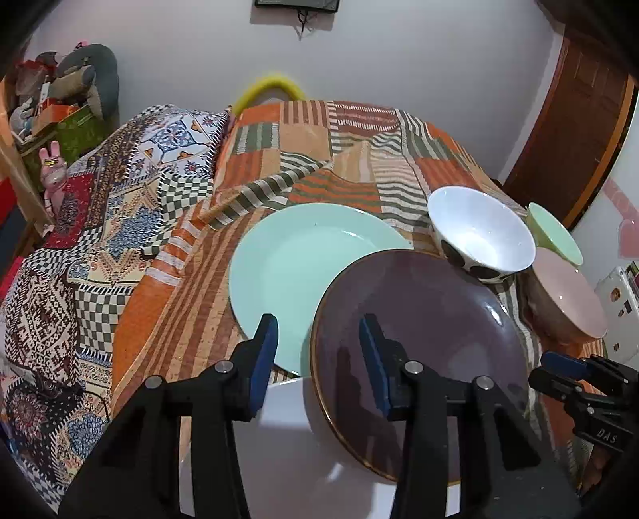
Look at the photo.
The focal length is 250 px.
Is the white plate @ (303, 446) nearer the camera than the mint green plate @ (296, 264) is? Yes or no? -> Yes.
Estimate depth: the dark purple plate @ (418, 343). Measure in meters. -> 0.17 m.
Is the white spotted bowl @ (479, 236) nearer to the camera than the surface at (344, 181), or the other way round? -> The white spotted bowl @ (479, 236).
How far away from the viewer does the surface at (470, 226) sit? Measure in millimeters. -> 278 mm.
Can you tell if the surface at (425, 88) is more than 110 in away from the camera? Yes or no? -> No.
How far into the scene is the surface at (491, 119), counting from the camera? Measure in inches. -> 53 in.
